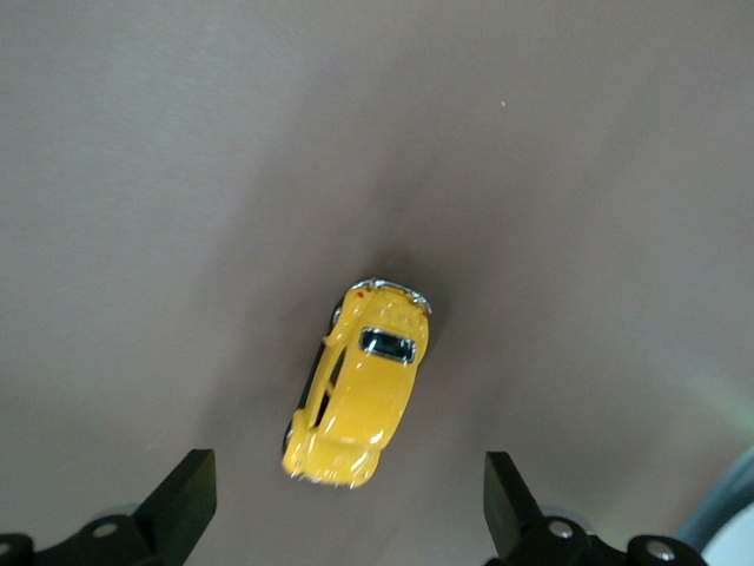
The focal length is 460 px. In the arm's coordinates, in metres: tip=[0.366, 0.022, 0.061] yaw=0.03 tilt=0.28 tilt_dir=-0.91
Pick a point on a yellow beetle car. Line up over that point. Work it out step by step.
Yellow beetle car: at (357, 392)
Going straight down, the gripper lands at: (342, 404)
Offset right in the image ≈ 0.007 m
Offset up in the image ≈ 0.006 m
Image right, in the arm's axes = (cos(yaw), sin(yaw)) = (cos(0.03), sin(0.03)) = (1.000, 0.030)
Image up, in the arm's axes = (-sin(yaw), cos(yaw)) = (-0.030, 1.000)
Move = offset right · image right + offset up · image up = 0.007 · (1.000, 0.030) + 0.006 · (-0.030, 1.000) = (0.007, 0.006) m
Goal = tip + move = (0.366, 0.022) + (0.007, 0.006) = (0.373, 0.028) m
Distance to move = √(0.007² + 0.006²) = 0.009 m
Lined up to begin with (within 0.02 m)? 0.009 < 0.02, so yes
